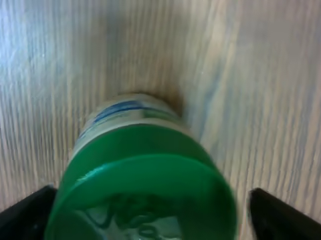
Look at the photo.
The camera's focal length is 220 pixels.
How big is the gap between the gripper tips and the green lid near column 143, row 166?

about 3.4 cm

